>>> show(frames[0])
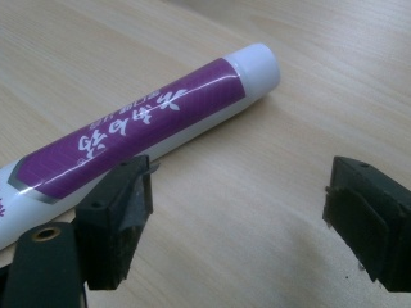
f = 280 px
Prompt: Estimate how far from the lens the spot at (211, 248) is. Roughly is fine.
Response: ~13 cm

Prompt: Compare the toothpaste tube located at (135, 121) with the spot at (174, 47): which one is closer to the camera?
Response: The toothpaste tube located at (135, 121)

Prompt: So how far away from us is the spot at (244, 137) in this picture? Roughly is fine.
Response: ~15 cm

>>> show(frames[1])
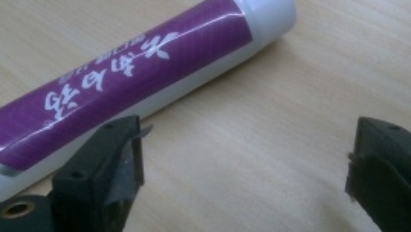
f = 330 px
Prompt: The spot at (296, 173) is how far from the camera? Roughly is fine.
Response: ~13 cm

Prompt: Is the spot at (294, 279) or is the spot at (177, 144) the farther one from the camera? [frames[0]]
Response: The spot at (177, 144)

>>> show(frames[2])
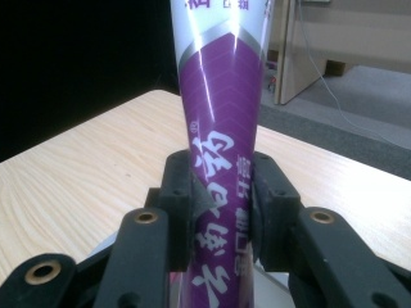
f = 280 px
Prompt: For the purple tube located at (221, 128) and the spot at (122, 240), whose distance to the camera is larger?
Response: The purple tube located at (221, 128)

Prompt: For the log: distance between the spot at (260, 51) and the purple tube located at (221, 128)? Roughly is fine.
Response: ~3 cm

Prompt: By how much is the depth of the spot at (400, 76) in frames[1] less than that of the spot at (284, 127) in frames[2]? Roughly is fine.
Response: 144 cm

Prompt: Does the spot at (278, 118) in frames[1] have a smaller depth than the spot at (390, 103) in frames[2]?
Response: Yes

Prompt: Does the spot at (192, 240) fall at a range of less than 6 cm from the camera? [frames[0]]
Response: No

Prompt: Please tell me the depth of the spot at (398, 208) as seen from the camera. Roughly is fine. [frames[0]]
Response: ~7 cm

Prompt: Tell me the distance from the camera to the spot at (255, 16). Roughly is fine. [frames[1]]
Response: ~13 cm

